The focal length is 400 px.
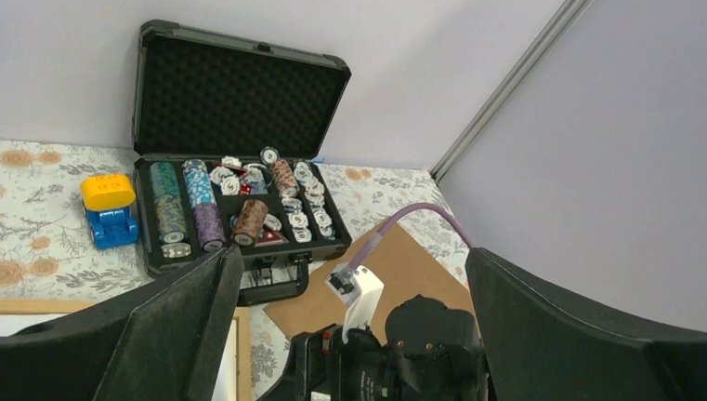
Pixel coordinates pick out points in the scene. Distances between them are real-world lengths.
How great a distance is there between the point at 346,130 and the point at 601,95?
20.36 inches

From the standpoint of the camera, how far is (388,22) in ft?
2.301

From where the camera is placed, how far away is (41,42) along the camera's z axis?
532 mm

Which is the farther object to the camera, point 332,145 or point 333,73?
point 332,145

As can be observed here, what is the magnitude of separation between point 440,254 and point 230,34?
0.600 metres

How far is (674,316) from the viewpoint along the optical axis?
0.667 meters

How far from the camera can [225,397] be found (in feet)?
1.685

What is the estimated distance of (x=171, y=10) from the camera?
55.9 cm

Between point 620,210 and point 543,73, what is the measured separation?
1.112 ft

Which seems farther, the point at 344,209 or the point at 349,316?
the point at 344,209

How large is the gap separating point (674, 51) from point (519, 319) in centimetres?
81.9

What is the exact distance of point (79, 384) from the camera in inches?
2.50

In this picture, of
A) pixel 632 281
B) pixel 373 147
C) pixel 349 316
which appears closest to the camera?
pixel 349 316

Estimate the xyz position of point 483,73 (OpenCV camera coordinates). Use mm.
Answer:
(290, -284, 886)

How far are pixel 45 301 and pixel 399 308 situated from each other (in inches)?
17.87

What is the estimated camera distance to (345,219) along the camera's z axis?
82.9cm

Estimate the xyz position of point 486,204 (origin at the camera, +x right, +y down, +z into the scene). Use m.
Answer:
(0.335, 0.010, 1.002)

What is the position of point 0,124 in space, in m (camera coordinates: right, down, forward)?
(-0.527, -0.114, 0.598)

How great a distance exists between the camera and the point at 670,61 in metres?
0.680

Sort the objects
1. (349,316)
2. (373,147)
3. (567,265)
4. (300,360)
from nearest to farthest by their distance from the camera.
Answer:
(300,360) → (349,316) → (567,265) → (373,147)

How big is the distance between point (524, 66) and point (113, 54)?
800mm

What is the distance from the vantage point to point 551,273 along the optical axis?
0.861 meters

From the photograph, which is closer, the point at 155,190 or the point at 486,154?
the point at 155,190
